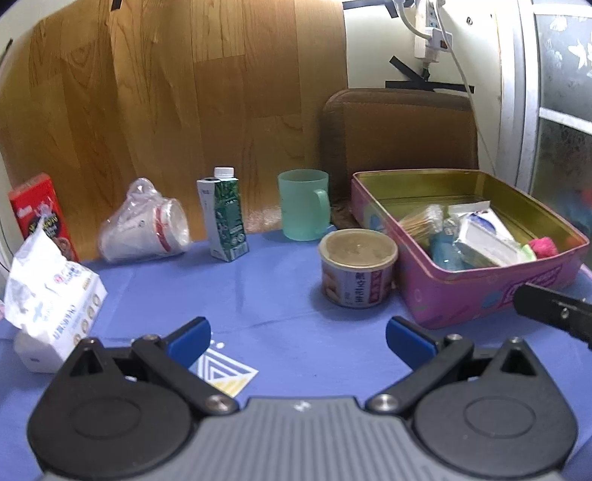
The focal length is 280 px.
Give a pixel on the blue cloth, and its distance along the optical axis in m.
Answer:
(277, 297), 0.320 m

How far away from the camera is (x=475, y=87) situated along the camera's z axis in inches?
18.79

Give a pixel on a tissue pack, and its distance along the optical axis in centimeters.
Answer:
(483,240), 28.6 centimeters

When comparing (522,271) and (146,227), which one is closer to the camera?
(522,271)

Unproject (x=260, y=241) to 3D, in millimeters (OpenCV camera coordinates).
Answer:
(-59, 1, 458)

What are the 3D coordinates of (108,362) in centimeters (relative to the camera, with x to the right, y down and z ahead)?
(-5.9, 3.8, 6.7)

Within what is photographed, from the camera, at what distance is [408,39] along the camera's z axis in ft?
1.36

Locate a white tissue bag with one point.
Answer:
[51,297]

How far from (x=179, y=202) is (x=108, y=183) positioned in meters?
0.18

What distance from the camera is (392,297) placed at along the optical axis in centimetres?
29.9

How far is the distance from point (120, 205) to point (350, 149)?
18.20 inches

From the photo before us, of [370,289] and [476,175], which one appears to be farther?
[476,175]

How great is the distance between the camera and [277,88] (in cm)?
43.9

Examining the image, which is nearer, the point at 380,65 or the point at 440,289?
the point at 440,289

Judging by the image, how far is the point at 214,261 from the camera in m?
0.41

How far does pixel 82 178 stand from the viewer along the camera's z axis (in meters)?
0.44

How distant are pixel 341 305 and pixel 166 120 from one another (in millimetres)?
425

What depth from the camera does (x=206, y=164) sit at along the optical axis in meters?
0.48

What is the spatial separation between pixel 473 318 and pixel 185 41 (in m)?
0.59

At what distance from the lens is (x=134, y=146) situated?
1.435 feet

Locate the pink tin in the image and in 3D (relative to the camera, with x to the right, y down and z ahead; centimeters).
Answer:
(483, 297), at (18.9, 5.5, 23.1)
